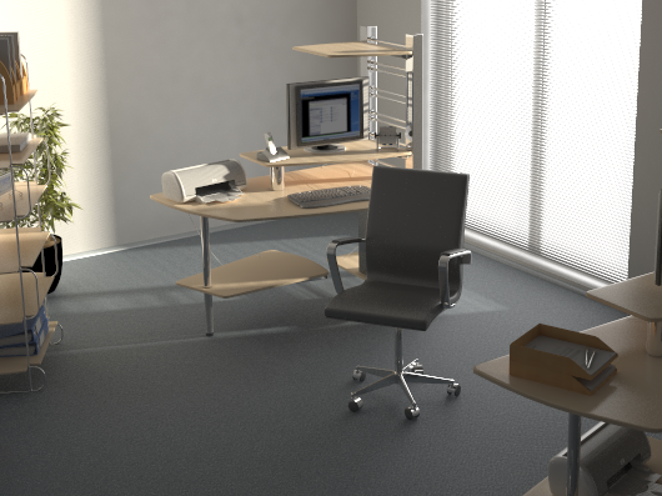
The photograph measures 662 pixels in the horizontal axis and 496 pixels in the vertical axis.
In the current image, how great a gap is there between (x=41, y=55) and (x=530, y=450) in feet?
13.2

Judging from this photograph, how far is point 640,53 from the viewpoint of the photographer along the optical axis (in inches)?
231

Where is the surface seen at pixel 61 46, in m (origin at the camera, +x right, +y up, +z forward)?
(-1.69, 1.27, 7.06)

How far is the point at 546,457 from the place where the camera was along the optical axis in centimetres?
477

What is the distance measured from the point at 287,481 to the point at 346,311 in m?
0.79

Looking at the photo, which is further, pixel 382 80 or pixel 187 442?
pixel 382 80

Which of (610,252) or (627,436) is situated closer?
(627,436)

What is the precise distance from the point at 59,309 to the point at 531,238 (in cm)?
290

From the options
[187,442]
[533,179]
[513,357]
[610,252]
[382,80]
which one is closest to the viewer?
[513,357]

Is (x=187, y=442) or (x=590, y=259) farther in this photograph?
(x=590, y=259)

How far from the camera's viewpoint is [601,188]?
641cm

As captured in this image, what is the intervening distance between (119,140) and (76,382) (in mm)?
2257

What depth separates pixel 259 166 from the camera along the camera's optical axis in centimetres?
805

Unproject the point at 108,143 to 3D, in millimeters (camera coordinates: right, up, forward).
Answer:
(-1457, 693, 7396)

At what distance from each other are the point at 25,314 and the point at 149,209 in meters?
2.28

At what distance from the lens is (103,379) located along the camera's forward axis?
5674 millimetres

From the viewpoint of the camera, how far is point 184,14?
7.43m

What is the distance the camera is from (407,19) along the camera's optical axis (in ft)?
25.0

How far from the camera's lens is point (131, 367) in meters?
5.79

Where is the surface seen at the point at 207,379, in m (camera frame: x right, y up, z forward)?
(-0.60, -0.65, 5.64)

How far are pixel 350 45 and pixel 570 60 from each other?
4.29 feet

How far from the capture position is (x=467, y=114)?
24.1 ft

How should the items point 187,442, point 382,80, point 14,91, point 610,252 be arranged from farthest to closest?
point 382,80 > point 610,252 > point 14,91 > point 187,442
